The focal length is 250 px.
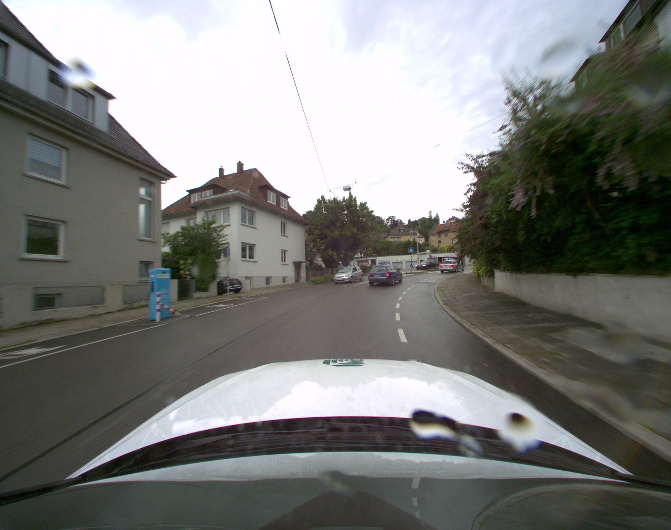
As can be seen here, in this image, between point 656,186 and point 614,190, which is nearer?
point 656,186

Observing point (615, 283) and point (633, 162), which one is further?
point (615, 283)

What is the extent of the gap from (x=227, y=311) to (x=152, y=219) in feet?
27.7

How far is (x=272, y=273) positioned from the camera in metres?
24.5

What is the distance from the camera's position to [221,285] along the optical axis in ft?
48.9

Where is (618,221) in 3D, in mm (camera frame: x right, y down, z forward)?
(4488, -666, 4055)

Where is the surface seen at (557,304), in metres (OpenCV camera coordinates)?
(5.57, 1.03, 6.44)

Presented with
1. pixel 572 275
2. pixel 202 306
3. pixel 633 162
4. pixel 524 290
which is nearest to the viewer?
pixel 633 162

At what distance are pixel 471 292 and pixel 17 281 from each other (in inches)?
671

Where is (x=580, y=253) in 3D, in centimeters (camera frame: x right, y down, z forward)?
(537, -23, 562)

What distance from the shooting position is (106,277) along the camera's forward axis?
11435 mm

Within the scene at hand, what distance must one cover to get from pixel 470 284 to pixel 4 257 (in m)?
19.6

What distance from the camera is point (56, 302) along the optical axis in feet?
32.2

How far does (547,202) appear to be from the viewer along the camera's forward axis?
19.1 ft

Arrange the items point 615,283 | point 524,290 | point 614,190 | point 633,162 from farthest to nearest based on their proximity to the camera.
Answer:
1. point 524,290
2. point 615,283
3. point 614,190
4. point 633,162

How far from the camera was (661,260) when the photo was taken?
402cm

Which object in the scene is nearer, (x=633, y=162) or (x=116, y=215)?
(x=633, y=162)

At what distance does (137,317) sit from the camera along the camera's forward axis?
953cm

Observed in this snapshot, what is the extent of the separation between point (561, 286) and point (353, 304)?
6.09 meters

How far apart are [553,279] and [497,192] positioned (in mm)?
2731

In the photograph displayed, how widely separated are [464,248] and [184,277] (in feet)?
53.0

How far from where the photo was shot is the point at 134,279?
41.4ft

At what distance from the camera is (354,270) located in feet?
74.6
